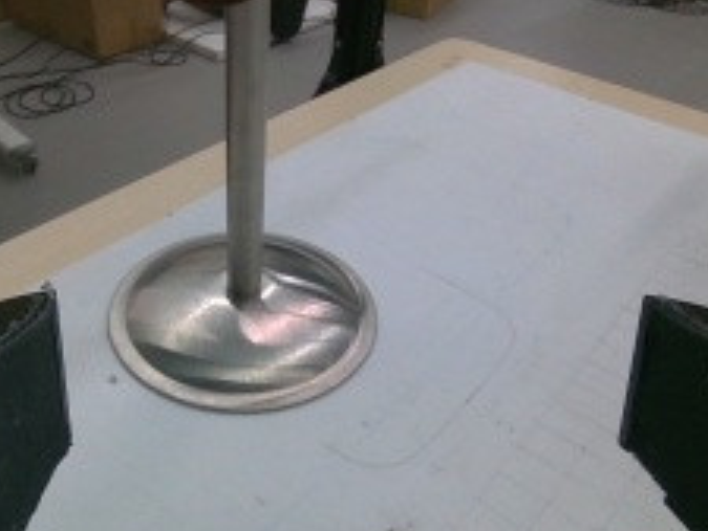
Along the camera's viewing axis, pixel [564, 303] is 420 millimeters out.
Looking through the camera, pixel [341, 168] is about 524 millimeters away.
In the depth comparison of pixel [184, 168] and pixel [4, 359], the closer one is pixel [4, 359].
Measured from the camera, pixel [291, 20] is 2410 millimeters away.
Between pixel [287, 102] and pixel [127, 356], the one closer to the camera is pixel [127, 356].
